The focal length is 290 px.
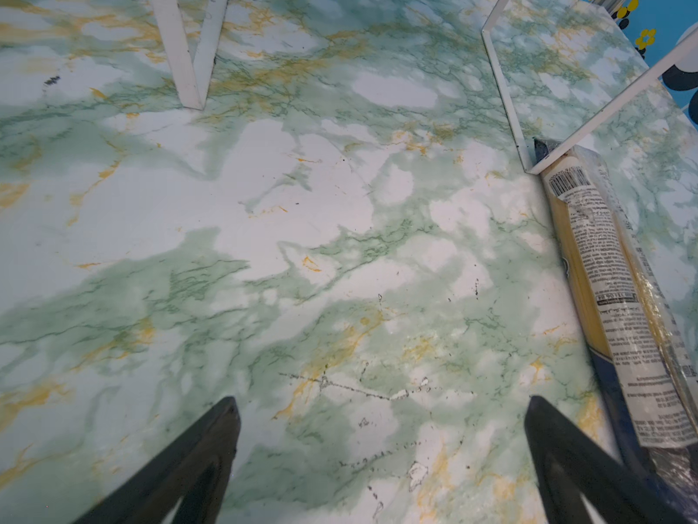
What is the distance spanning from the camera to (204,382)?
150 mm

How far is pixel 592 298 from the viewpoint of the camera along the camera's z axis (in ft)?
0.65

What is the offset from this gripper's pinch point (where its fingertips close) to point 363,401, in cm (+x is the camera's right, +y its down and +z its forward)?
(-0.1, 2.5, 6.5)

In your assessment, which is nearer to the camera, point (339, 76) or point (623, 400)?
point (623, 400)

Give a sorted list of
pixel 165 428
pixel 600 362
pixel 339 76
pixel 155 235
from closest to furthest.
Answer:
1. pixel 165 428
2. pixel 155 235
3. pixel 600 362
4. pixel 339 76

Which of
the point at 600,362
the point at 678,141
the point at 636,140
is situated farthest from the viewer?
the point at 678,141

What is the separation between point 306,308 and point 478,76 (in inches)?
11.71

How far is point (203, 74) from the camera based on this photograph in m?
0.21

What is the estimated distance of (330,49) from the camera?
250 mm

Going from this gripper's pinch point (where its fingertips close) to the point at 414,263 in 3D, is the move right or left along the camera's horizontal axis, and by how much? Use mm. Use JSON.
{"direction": "right", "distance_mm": 36}

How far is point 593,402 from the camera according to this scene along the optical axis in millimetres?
194

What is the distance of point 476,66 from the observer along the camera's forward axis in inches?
11.89

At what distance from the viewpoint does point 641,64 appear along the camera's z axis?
44.5 cm

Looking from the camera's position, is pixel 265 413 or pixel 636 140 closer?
pixel 265 413

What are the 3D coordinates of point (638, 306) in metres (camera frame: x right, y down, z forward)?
(0.206, 0.030, 0.188)

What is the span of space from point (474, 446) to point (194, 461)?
14.8cm

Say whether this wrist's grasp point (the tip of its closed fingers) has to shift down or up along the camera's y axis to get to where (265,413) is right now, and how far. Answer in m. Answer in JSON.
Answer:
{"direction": "down", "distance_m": 0.023}

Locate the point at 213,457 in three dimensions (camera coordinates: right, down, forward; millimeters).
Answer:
(-37, 51, 91)

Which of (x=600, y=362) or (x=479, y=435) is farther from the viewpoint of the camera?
(x=600, y=362)

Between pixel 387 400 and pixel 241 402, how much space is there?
0.244ft

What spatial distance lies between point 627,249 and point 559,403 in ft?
0.41

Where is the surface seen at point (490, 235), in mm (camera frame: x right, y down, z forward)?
(115, -20, 223)

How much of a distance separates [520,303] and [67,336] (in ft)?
0.84

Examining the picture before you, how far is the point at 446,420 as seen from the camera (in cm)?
16.8

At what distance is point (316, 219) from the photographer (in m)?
0.19

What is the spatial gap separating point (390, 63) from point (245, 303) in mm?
239

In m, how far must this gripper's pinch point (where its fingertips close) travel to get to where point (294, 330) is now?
0.08
